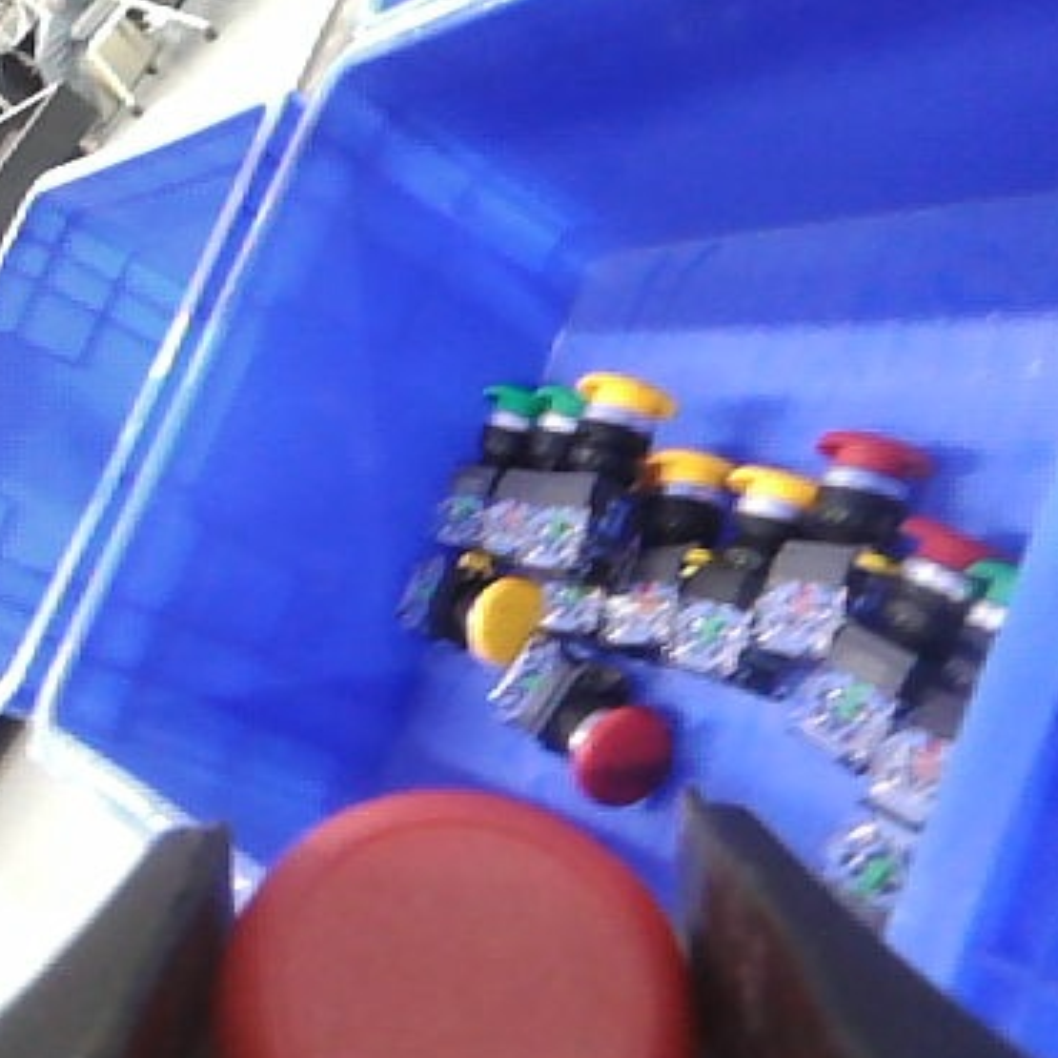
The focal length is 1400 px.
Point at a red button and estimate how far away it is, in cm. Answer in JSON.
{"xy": [464, 1013], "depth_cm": 9.5}
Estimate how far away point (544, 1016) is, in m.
0.096
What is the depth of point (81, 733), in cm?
55.9
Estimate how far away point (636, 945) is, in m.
0.100
